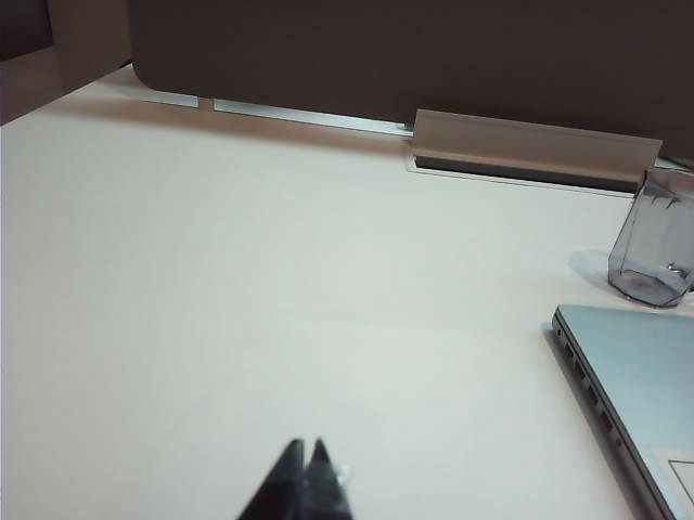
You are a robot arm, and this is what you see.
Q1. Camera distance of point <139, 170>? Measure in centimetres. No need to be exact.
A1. 57 cm.

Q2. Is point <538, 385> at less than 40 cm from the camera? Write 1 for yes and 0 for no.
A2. 1

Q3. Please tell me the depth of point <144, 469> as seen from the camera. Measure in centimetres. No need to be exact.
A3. Somewhere near 25 cm.

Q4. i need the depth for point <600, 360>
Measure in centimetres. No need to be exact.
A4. I'd estimate 33 cm.

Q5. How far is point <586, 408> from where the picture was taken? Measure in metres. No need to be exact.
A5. Looks like 0.32 m.

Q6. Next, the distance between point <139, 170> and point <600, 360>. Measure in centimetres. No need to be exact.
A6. They're about 50 cm apart.

